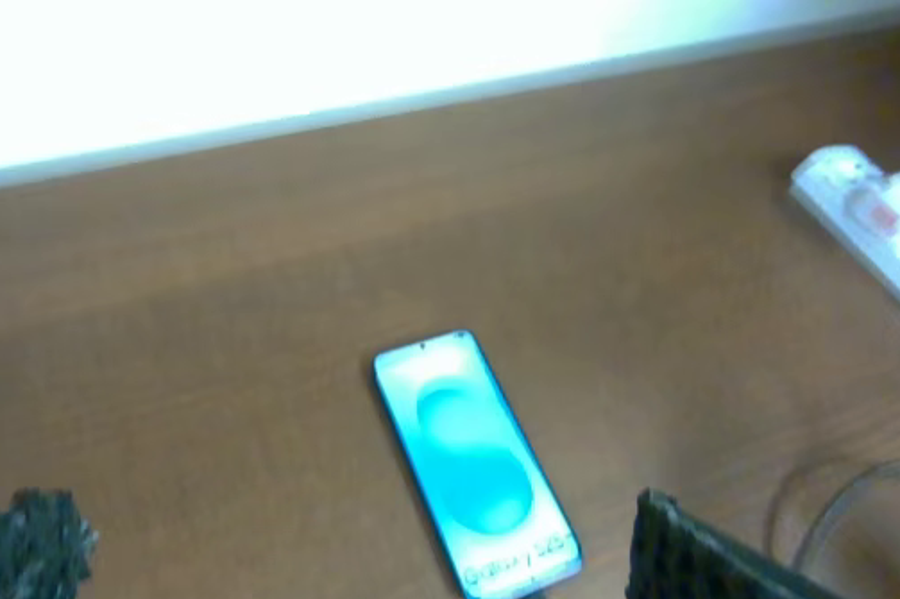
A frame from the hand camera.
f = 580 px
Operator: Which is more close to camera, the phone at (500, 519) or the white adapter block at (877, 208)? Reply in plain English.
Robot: Between the phone at (500, 519) and the white adapter block at (877, 208), the one that comes first in depth is the phone.
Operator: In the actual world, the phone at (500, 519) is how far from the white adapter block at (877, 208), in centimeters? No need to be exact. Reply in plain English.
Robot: Taking depth into account, the phone at (500, 519) and the white adapter block at (877, 208) are 41 cm apart.
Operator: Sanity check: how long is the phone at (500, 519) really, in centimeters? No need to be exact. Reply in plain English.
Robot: Tip to tip, the phone at (500, 519) measures about 16 cm.
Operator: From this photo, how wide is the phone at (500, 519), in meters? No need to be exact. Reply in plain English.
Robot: For the phone at (500, 519), the width is 0.07 m.
